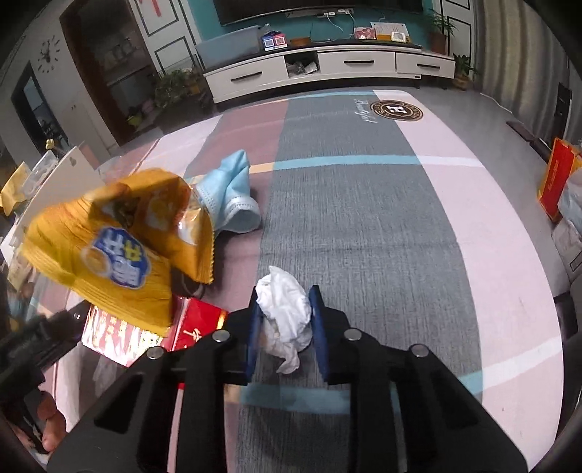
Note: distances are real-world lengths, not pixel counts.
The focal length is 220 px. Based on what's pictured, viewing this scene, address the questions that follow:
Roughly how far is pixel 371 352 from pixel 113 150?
3.15 metres

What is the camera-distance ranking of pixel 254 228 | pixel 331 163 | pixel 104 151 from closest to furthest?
pixel 254 228
pixel 331 163
pixel 104 151

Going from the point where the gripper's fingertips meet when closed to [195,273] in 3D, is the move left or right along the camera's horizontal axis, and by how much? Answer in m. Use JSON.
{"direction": "left", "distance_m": 0.057}

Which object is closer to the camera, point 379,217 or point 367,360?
point 367,360

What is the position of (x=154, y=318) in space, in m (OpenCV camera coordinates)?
(-0.071, 0.043, 0.097)

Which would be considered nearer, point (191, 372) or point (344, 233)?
point (191, 372)

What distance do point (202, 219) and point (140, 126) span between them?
10.411 feet

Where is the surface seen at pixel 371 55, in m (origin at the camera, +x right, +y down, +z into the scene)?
(0.619, -1.347, 1.177)

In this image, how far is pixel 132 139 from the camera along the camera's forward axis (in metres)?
2.07

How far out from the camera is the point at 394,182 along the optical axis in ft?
0.61

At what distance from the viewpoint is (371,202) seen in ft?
0.58

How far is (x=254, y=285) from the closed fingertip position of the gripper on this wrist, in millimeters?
35

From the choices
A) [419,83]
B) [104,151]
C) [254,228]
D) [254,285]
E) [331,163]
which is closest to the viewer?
[254,285]

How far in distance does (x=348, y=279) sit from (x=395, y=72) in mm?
1895

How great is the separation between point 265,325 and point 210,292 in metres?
0.07

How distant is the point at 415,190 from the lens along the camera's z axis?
0.18m

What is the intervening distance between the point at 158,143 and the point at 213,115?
1428 mm

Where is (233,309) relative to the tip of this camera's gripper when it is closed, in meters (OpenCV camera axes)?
(-0.039, 0.014, 0.015)

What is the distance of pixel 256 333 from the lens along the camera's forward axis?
84 millimetres

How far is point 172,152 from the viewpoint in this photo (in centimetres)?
31.9

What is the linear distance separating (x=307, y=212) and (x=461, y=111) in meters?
1.74

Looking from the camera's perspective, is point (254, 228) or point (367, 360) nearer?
point (367, 360)

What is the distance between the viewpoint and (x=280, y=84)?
1.40m

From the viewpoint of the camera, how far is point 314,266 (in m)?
0.15

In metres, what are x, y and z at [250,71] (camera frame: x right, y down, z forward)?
(-0.277, -1.203, 1.298)

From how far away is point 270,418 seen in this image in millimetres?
97

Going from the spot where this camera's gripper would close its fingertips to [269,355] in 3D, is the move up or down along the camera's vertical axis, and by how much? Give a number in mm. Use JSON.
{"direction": "down", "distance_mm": 36}
